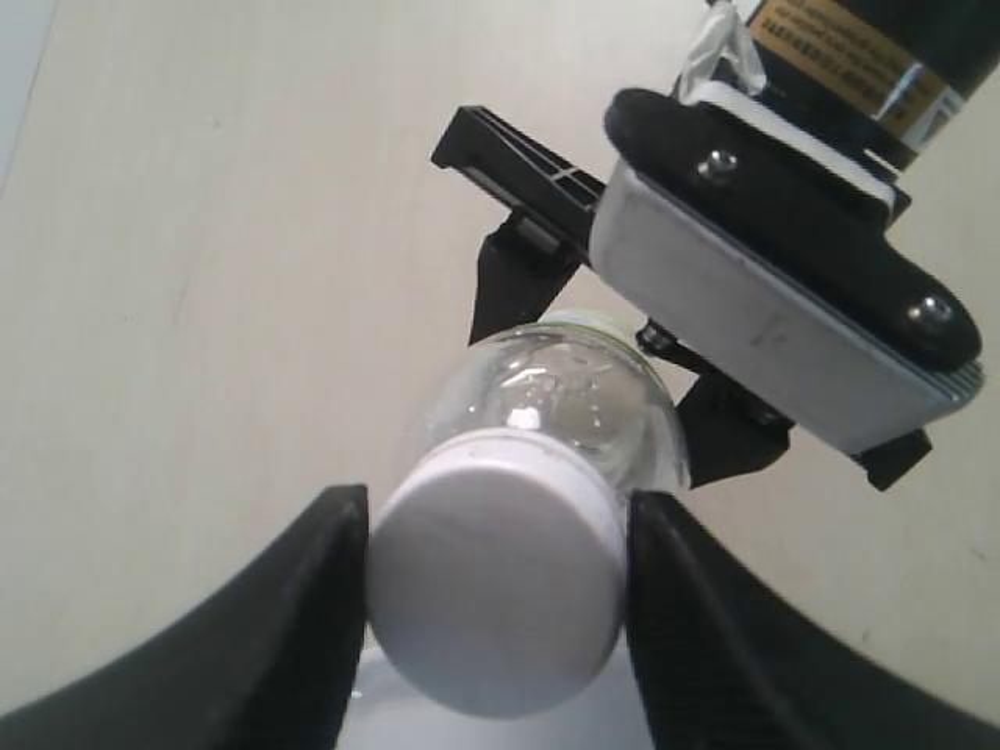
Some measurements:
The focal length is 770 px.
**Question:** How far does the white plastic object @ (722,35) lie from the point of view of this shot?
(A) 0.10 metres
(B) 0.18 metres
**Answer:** B

